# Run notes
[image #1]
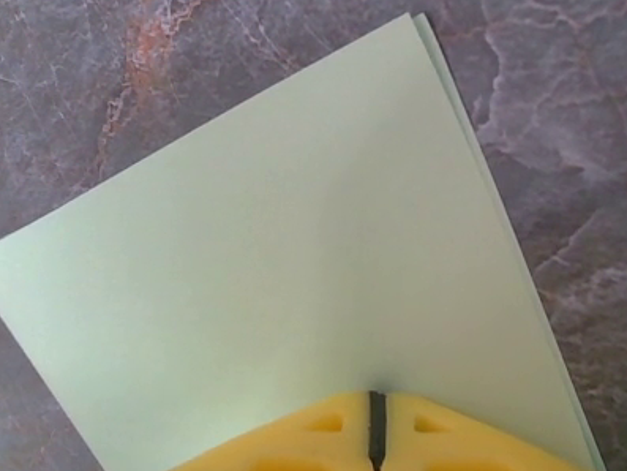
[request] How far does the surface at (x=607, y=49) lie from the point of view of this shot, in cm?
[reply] 5.7 cm
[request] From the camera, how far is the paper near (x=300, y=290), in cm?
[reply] 9.7 cm
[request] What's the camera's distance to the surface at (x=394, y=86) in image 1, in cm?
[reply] 7.5 cm
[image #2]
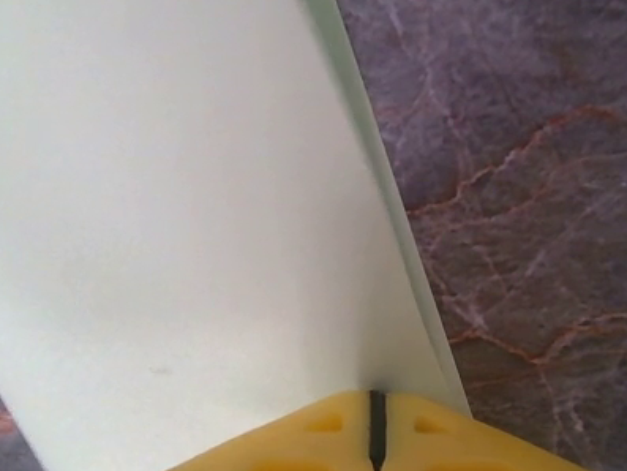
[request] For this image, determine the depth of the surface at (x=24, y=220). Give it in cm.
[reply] 11.2 cm
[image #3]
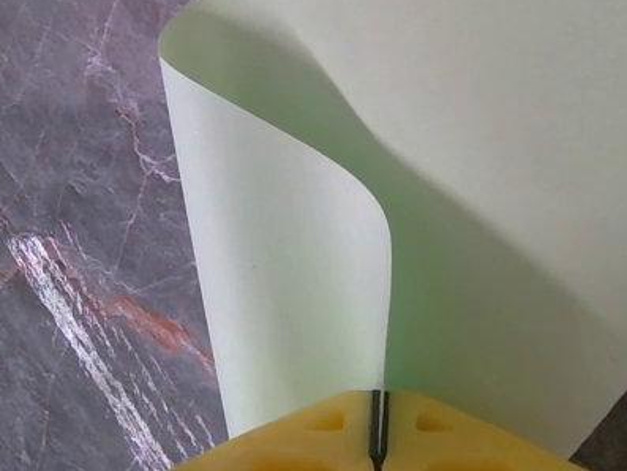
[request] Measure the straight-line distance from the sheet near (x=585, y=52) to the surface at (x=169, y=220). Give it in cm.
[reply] 8.1 cm
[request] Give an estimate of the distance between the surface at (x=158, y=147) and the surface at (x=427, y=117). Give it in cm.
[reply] 5.8 cm
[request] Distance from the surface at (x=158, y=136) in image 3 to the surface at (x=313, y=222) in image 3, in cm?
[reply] 4.2 cm
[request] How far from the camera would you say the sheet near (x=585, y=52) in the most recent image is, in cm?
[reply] 7.9 cm
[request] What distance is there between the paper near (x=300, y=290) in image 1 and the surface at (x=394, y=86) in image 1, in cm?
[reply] 3.7 cm
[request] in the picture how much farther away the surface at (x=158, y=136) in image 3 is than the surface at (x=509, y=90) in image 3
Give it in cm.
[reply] 3.9 cm
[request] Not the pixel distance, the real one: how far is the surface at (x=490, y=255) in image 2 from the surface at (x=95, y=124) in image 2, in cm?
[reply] 6.0 cm
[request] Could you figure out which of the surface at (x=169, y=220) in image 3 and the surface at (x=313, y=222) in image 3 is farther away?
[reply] the surface at (x=169, y=220) in image 3
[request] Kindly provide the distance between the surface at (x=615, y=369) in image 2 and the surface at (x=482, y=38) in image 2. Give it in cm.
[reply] 4.4 cm
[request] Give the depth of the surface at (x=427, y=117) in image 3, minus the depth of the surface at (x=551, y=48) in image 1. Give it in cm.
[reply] 3.0 cm
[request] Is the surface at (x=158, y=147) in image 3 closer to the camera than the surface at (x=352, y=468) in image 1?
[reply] no
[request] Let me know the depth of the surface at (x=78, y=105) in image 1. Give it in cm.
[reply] 12.3 cm
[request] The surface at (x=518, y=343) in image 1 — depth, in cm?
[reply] 7.5 cm
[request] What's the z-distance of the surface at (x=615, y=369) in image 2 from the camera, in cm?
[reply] 7.4 cm
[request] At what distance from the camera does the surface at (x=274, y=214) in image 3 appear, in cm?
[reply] 10.4 cm
